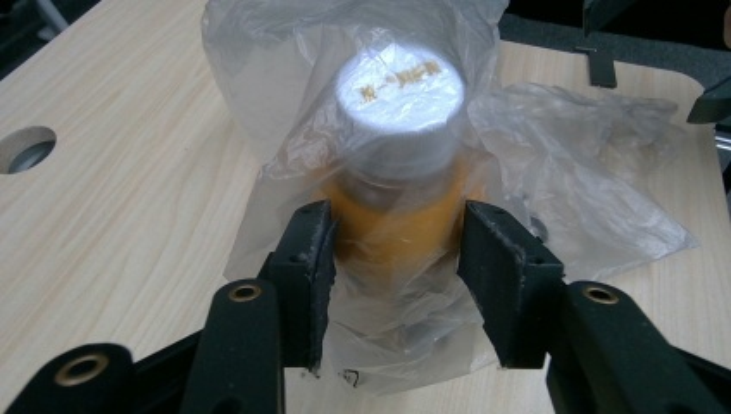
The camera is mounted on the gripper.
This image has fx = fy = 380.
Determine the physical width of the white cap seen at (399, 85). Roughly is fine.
2 centimetres
